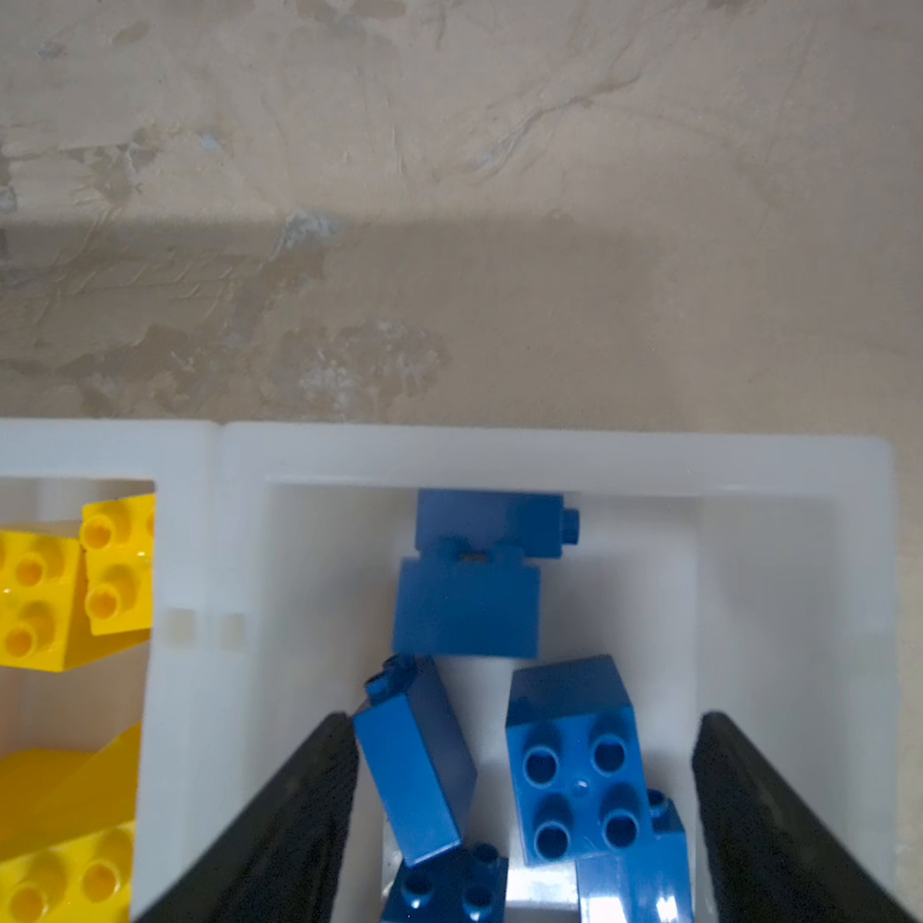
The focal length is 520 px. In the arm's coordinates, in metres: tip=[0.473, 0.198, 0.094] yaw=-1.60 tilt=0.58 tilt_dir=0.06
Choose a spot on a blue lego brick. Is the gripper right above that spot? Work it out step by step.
Blue lego brick: at (408, 732)
Where the gripper would land: (534, 651)
Error right in the picture ≈ -0.032 m
Error up in the picture ≈ -0.012 m
Picture right, in the arm's axes = (cos(yaw), sin(yaw)) = (cos(-1.60), sin(-1.60)) = (-0.029, -1.000)
Picture up, in the arm's axes = (-sin(yaw), cos(yaw)) = (1.000, -0.029)
Move = error right × picture right + error up × picture up = -0.032 × (-0.029, -1.000) + (-0.012) × (1.000, -0.029) = (-0.011, 0.032) m
Goal = tip + move = (0.473, 0.198) + (-0.011, 0.032) = (0.462, 0.230) m
Length of the move = √((-0.011)² + 0.032²) = 0.034 m
Lined up (within 0.02 m)? 0.034 ≥ 0.02, so no
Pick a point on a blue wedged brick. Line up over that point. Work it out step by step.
Blue wedged brick: at (454, 886)
Where the gripper would land: (534, 651)
Error right in the picture ≈ -0.022 m
Error up in the picture ≈ -0.055 m
Picture right, in the arm's axes = (cos(yaw), sin(yaw)) = (cos(-1.60), sin(-1.60)) = (-0.029, -1.000)
Picture up, in the arm's axes = (-sin(yaw), cos(yaw)) = (1.000, -0.029)
Move = error right × picture right + error up × picture up = -0.022 × (-0.029, -1.000) + (-0.055) × (1.000, -0.029) = (-0.054, 0.024) m
Goal = tip + move = (0.473, 0.198) + (-0.054, 0.024) = (0.419, 0.222) m
Length of the move = √((-0.054)² + 0.024²) = 0.059 m
Lined up to begin with (within 0.02 m)? 0.059 ≥ 0.02, so no
